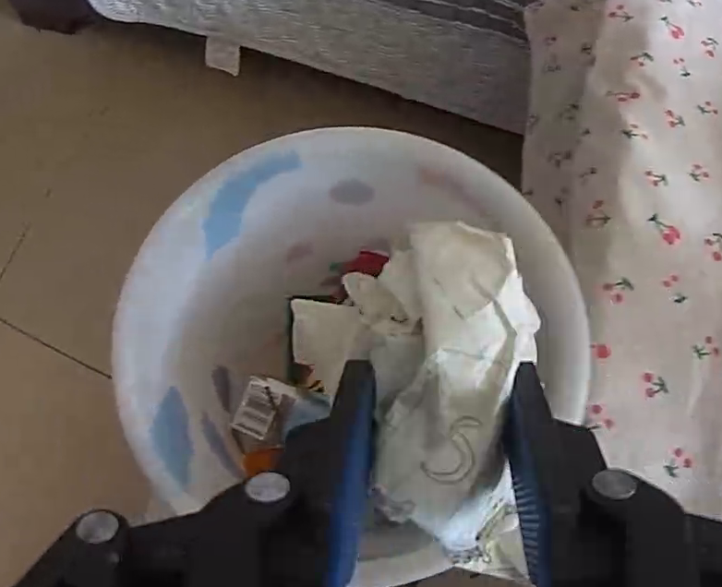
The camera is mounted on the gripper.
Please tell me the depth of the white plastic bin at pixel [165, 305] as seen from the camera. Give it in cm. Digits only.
23.8
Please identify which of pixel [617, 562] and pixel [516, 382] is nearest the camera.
pixel [617, 562]
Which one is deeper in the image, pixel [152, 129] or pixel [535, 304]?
pixel [152, 129]
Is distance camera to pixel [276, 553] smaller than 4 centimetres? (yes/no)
no
